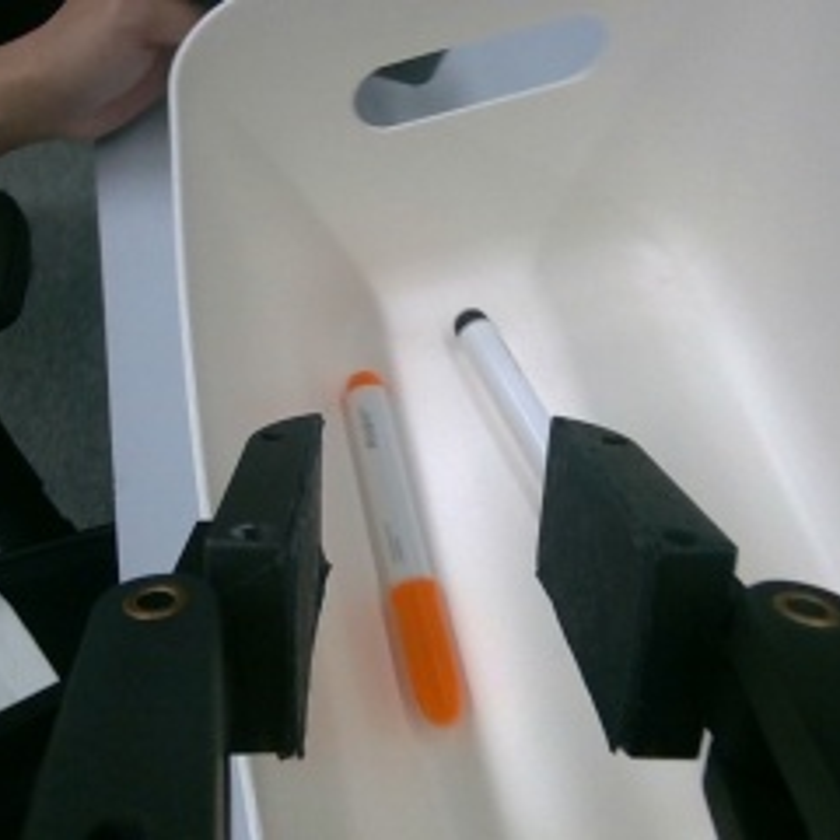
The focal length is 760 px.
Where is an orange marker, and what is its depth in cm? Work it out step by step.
Position in the image: (404, 554)
Endpoints: (355, 377), (448, 721)
Apparent span = √((448 - 355)² + (721 - 377)²) = 356 px
Actual span ≈ 13.0 cm
Distance from the camera = focal length · actual span / apparent span = 760 · 13.0 / 356 = 27.8 cm
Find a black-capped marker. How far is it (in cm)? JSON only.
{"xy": [505, 383], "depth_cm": 29.2}
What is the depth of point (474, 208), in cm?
29.8
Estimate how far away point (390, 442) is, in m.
0.286
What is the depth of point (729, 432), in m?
0.275
